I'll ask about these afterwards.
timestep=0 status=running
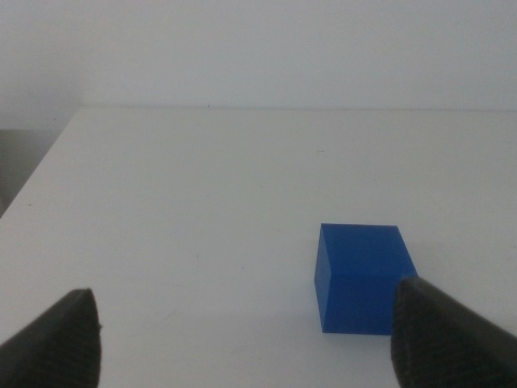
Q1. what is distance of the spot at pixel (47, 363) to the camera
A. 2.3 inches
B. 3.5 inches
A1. B.

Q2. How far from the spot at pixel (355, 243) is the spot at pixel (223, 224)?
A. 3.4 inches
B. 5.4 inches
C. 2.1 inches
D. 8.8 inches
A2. B.

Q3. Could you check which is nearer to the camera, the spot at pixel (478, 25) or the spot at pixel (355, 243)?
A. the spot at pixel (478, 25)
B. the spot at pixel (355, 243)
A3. B.

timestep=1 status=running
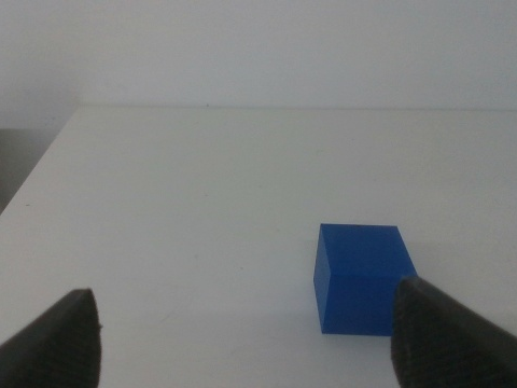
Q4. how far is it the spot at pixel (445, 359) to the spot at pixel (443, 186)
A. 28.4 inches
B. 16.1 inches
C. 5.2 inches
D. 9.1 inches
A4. B.

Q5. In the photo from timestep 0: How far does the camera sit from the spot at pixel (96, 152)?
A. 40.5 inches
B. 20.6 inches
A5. B.

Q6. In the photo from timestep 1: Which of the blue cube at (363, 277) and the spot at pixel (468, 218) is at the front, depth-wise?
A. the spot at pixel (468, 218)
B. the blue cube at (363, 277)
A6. B.

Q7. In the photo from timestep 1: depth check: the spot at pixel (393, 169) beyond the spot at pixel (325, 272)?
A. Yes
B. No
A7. A.

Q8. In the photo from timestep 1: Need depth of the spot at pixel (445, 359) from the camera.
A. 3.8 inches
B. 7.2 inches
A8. A.

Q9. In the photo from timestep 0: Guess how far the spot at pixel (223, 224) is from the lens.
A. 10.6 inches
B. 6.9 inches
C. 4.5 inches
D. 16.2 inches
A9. D.

